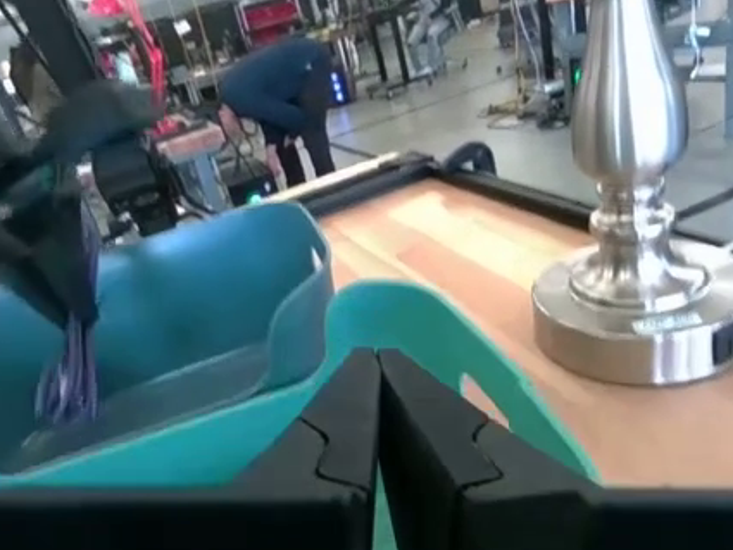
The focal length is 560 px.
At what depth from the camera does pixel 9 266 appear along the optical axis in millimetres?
285

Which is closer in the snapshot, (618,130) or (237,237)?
(618,130)

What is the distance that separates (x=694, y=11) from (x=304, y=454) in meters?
3.743

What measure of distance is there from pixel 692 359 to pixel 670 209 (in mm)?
87

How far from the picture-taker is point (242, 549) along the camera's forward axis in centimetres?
3.3

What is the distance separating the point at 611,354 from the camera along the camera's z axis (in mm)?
335

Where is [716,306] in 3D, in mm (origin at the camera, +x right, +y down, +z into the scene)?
(195, 17, 325)

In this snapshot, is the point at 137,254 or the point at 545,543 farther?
the point at 137,254

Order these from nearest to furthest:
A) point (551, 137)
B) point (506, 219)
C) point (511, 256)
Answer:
point (511, 256)
point (506, 219)
point (551, 137)

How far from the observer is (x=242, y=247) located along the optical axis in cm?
44.5

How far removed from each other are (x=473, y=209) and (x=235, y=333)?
1.027ft

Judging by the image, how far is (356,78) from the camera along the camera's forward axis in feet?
16.550

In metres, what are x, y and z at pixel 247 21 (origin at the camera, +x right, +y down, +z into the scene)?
(-0.933, -1.978, 4.306)

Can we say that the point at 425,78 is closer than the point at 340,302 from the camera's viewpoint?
No

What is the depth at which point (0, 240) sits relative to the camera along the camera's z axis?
28.0 cm

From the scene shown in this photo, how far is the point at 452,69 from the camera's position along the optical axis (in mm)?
5265

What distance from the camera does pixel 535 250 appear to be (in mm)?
512

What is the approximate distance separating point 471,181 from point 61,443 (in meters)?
0.521

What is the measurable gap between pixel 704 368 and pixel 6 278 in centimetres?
38.7

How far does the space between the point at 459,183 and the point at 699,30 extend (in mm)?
3021

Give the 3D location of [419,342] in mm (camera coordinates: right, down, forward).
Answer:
(21, 28, 233)

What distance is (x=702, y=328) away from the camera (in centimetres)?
31.7

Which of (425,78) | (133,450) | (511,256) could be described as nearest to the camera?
(133,450)
